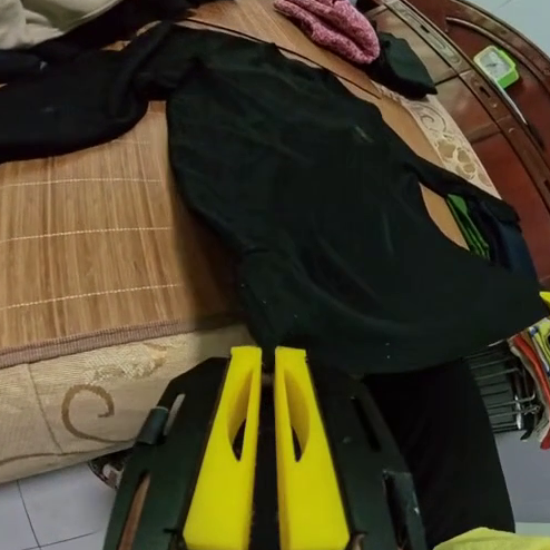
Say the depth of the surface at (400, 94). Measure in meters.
1.246

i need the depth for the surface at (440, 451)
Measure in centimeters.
38.3

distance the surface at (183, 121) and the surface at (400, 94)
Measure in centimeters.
120.7

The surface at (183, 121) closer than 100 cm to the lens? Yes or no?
yes

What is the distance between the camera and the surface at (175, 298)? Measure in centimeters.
32.0

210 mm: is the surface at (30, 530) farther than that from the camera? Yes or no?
yes

